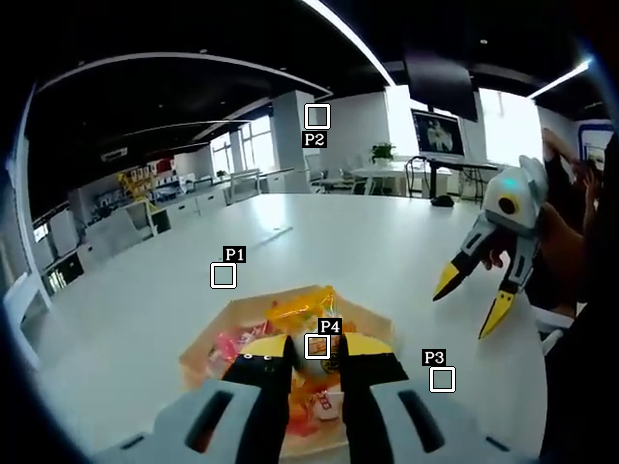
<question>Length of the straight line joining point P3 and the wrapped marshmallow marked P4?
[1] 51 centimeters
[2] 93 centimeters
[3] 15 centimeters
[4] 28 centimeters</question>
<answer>[3]</answer>
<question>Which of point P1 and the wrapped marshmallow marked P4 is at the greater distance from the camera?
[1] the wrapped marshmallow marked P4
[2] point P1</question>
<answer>[2]</answer>
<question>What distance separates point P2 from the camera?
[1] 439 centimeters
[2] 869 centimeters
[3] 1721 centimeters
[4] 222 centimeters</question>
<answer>[1]</answer>
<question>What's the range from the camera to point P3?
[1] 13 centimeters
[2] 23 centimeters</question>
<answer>[1]</answer>
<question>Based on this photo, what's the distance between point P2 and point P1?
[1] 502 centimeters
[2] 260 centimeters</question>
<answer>[1]</answer>
